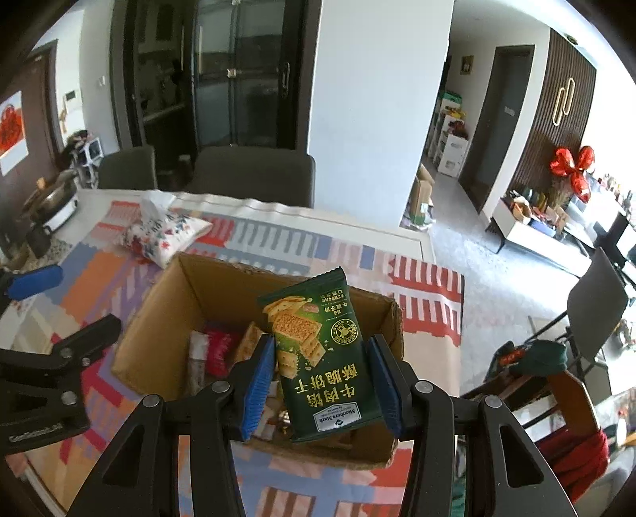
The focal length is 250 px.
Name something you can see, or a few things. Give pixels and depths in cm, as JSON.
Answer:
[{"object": "green cracker packet", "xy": [318, 358], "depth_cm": 11.0}, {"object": "open cardboard box", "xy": [151, 318], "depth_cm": 19.2}]

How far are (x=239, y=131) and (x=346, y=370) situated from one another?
5.086ft

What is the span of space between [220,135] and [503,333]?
2214mm

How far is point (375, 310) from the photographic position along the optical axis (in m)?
0.23

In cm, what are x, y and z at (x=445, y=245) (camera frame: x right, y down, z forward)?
(97.5, -22.1, 175.9)

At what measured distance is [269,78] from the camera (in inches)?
38.70

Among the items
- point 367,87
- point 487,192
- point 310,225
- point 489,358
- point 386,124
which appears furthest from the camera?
point 487,192

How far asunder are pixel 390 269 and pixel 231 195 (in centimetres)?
45.2

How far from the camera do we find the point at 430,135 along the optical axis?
3202 mm

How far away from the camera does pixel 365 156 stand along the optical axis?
3.770 ft

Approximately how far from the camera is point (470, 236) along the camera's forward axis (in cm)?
190.1

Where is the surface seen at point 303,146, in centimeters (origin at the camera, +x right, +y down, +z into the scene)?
(-9.5, -67.0, 116.7)

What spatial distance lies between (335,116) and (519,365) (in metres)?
1.21

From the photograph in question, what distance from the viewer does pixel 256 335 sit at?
27.4 centimetres

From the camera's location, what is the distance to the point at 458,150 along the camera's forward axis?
2583mm

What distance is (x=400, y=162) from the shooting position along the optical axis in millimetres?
1134

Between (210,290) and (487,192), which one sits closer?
(210,290)

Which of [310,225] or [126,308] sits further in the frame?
[310,225]
